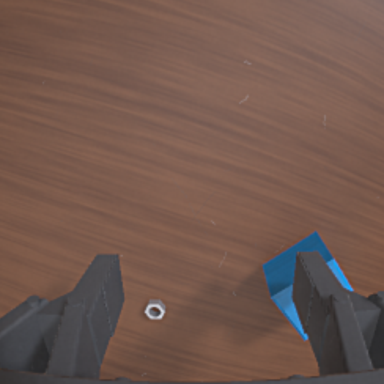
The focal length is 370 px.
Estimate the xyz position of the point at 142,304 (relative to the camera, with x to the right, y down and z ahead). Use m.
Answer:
(-0.028, 0.062, 0.197)

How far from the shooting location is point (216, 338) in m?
0.202

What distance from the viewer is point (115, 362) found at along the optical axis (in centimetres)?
21.2

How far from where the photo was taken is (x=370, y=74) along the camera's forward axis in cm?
15.4

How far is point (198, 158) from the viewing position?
171mm

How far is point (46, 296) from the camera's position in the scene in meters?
0.199

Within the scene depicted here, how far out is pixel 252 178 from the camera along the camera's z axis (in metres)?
0.172

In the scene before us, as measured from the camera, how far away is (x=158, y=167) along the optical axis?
0.173 meters

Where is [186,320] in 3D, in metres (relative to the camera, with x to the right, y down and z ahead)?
(-0.004, 0.072, 0.199)

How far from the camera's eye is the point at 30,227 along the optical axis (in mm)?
185

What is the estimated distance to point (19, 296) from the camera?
0.200 m
